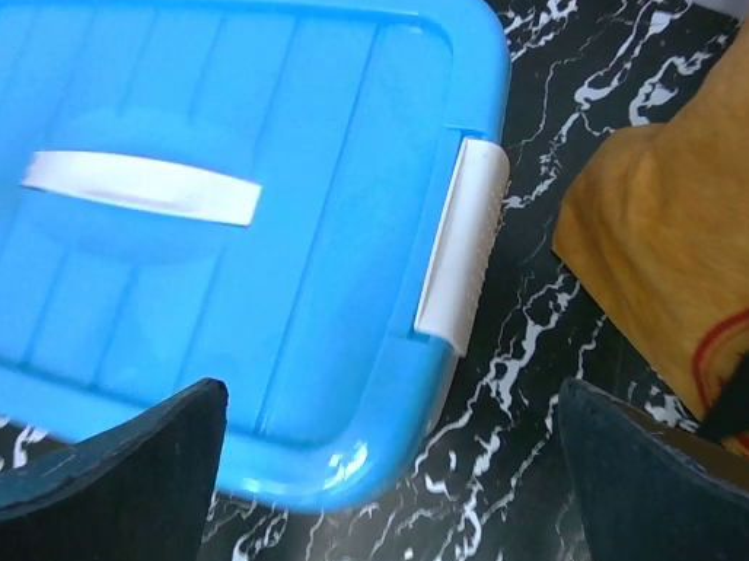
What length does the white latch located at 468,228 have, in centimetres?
I'd put the white latch located at 468,228 at 8.1 cm.
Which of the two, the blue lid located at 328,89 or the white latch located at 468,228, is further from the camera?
the blue lid
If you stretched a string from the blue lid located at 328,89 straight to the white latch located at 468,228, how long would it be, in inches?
Somewhere around 3.8 in.
